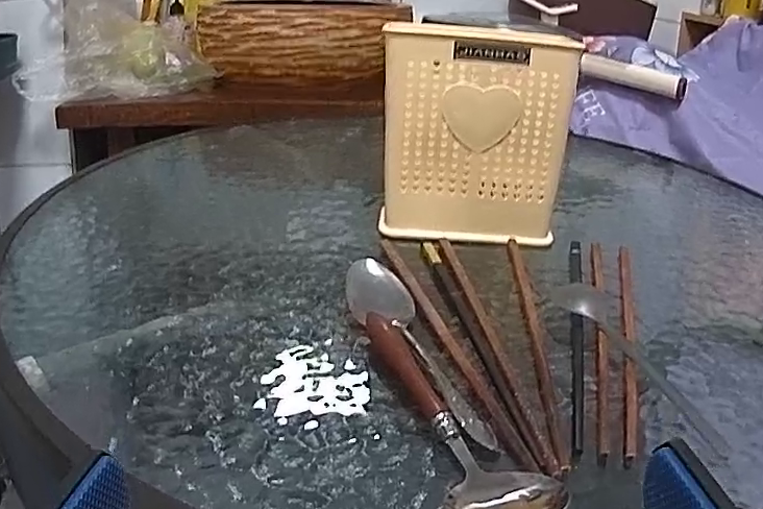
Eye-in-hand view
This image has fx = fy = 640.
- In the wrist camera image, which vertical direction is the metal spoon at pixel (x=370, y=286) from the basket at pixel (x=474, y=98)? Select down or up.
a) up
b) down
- b) down
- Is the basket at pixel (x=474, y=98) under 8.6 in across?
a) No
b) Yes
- b) Yes
